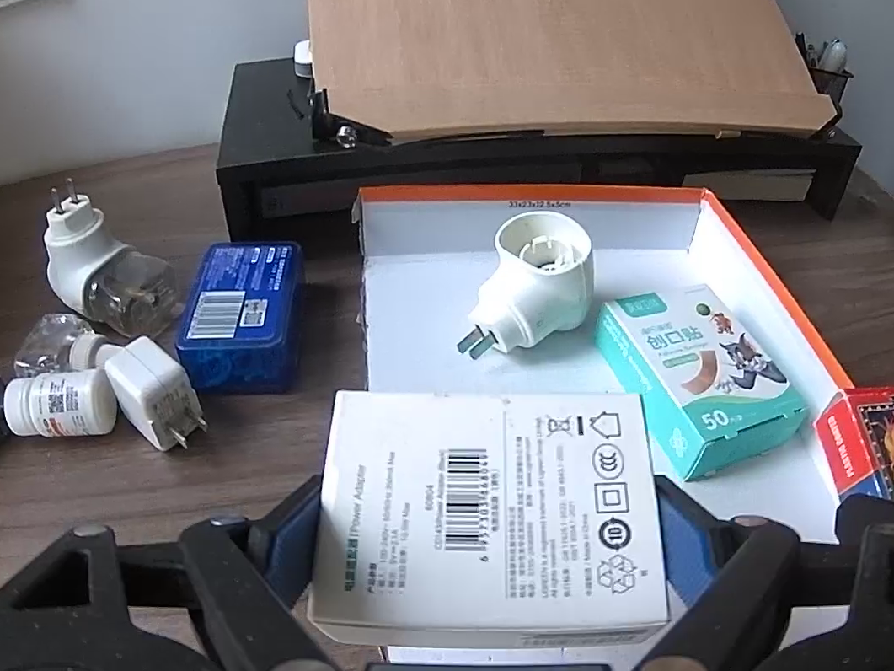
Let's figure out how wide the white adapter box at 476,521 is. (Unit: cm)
7.2cm, roughly.
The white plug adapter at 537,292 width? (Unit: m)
Looks like 0.054m.
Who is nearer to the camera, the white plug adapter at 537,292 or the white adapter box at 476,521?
That would be the white adapter box.
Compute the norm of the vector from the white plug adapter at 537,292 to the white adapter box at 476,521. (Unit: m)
Approximately 0.193m.
